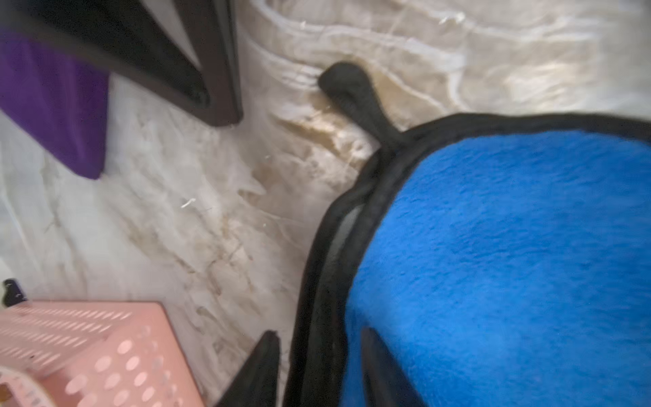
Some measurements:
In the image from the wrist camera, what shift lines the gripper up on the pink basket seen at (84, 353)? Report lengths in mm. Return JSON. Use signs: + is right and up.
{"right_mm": -161, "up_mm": -62}
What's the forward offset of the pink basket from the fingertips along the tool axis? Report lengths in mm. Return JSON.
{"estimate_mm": 34}
